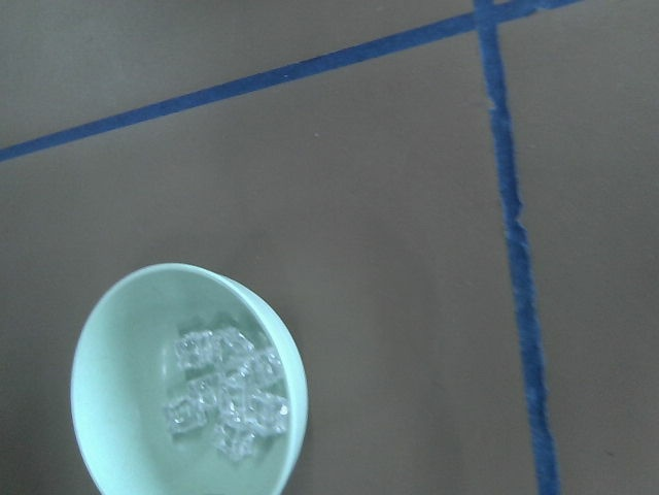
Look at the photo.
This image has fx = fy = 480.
Input: what is distance of pixel (252, 282) to the camera
1. 0.69 m
2. 0.29 m
3. 0.19 m
4. 0.44 m
Output: 2.
Input: Is pixel (478, 424) less than 0.59 m out from the lens?
1. Yes
2. No
Output: 1.
Input: How far from the camera would you say pixel (89, 64) is?
1. 0.73 m
2. 0.35 m
3. 0.17 m
4. 1.53 m
Output: 2.
Input: What's the range from the camera to pixel (75, 373)?
1. 0.46 m
2. 0.27 m
Output: 2.
